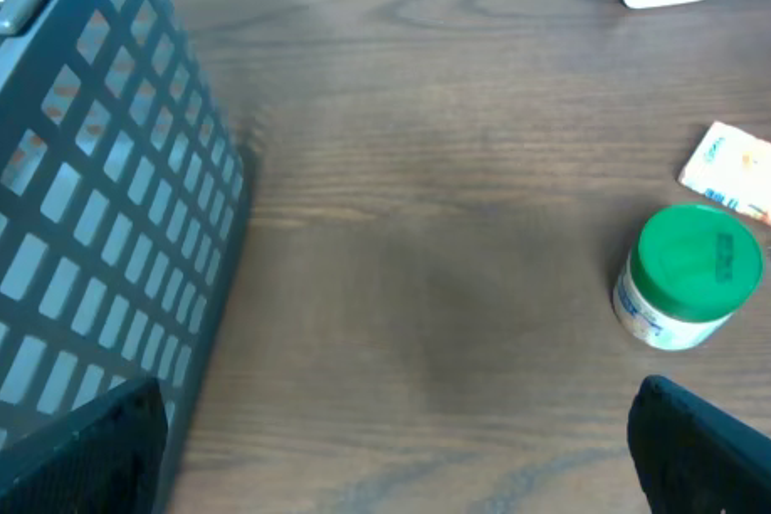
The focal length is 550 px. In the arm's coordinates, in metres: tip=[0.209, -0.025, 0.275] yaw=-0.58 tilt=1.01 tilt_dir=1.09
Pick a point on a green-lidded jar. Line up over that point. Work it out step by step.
Green-lidded jar: pixel (689, 277)
Spot straight below the gripper: (459, 507)
Gap right in the picture ≈ 0.137 m
Gap up in the picture ≈ 0.108 m
Picture right, in the arm's axes = (cos(yaw), sin(yaw)) = (cos(-0.58), sin(-0.58)) = (0.836, -0.548)
Picture up, in the arm's axes = (-sin(yaw), cos(yaw)) = (0.548, 0.836)
Move = gap right × picture right + gap up × picture up = 0.137 × (0.836, -0.548) + 0.108 × (0.548, 0.836) = (0.174, 0.015) m
Goal = tip + move = (0.209, -0.025) + (0.174, 0.015) = (0.383, -0.010) m
Length of the move = √(0.174² + 0.015²) = 0.175 m
Lined up before moving (within 0.02 m)? 0.175 ≥ 0.02, so no
